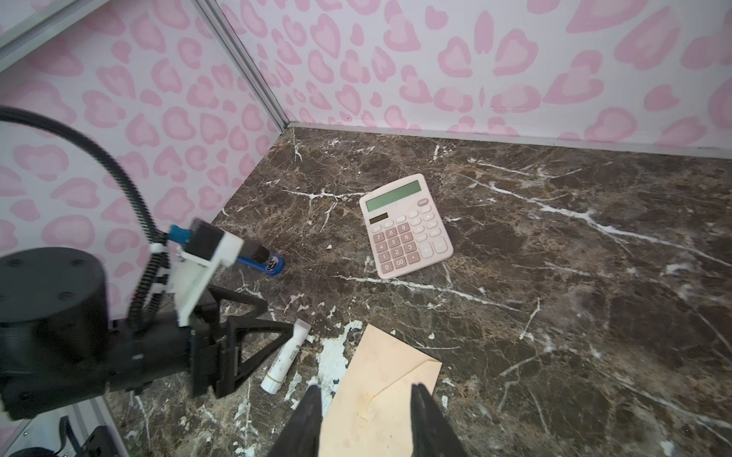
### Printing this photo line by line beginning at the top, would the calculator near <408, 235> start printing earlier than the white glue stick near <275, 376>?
yes

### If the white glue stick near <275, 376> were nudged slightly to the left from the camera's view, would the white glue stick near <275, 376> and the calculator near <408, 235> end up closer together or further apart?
further apart

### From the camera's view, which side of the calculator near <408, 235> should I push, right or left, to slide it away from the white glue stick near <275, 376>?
left

